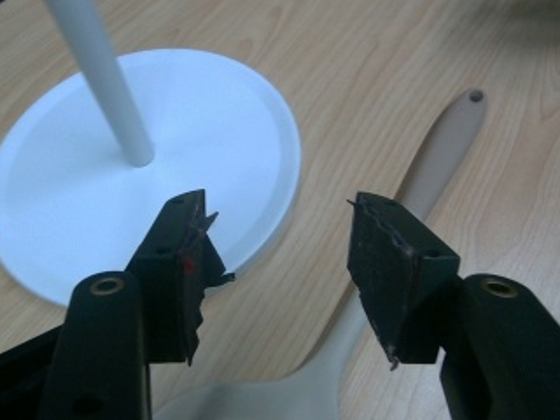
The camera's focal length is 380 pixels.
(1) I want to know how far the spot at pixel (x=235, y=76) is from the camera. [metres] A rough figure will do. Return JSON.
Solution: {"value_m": 0.28}
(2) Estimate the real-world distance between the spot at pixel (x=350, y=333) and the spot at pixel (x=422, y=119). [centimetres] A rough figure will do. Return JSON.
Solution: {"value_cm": 16}
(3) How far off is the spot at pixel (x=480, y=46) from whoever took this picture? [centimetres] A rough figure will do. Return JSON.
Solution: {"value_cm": 31}
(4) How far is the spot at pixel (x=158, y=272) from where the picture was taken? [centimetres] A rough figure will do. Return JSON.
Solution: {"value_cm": 7}
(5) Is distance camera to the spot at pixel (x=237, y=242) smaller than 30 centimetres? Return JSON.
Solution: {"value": true}
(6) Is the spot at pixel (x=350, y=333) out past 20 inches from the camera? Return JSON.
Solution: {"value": false}
